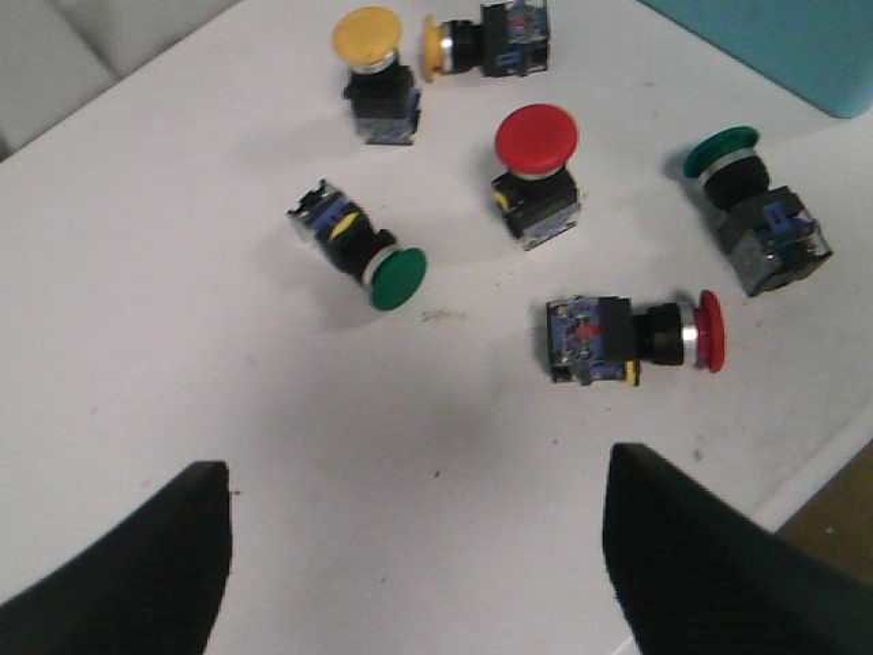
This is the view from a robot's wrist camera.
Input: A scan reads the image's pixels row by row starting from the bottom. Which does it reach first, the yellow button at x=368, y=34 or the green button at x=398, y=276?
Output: the green button
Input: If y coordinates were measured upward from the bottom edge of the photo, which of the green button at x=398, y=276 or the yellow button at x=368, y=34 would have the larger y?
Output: the yellow button
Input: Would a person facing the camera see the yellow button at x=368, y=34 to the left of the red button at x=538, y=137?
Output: no
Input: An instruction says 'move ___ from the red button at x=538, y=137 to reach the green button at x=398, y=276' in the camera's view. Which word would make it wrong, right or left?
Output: right
